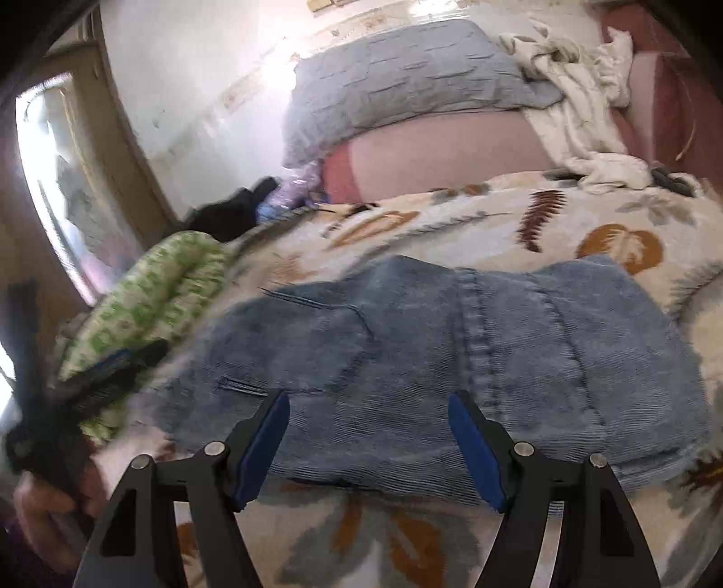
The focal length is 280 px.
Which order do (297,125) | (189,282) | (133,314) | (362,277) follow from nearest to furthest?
(362,277) → (133,314) → (189,282) → (297,125)

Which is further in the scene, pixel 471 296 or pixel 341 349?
pixel 341 349

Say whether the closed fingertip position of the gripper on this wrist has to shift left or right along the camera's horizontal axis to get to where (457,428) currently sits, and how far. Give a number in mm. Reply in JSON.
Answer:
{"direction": "right", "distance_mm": 35}

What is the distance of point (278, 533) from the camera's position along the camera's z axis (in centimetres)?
13.0

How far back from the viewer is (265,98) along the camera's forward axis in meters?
0.692

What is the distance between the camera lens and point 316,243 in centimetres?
53.0

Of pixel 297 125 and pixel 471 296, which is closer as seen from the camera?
pixel 471 296

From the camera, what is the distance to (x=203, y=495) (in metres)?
0.052

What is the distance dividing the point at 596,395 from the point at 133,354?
299 millimetres

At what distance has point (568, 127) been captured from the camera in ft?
1.092

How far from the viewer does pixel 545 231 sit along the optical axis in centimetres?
28.2

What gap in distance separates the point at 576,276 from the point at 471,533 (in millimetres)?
190

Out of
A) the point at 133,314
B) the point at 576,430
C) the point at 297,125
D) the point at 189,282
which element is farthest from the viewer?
the point at 297,125

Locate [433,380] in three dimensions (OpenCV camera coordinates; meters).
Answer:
(0.044, 0.040, 0.174)

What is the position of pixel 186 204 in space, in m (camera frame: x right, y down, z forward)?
(-0.872, -0.557, 1.055)

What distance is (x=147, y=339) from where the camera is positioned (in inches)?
14.20

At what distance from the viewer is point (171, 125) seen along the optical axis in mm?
781

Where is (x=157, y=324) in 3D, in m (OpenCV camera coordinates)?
(-0.366, 0.008, 0.387)

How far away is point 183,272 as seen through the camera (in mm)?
460

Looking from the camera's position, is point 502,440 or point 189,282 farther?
point 189,282

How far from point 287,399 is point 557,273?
21.1 cm

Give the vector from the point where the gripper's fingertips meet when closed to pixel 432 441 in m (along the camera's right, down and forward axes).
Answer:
(0.037, 0.034, 0.018)

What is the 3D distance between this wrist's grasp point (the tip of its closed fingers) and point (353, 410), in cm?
5.1

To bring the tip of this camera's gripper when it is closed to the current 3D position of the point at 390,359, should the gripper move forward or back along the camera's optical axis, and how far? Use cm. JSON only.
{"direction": "forward", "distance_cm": 6.7}

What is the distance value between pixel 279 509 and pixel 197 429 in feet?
0.294

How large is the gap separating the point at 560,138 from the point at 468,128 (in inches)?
7.62

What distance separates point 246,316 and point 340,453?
16.0 centimetres
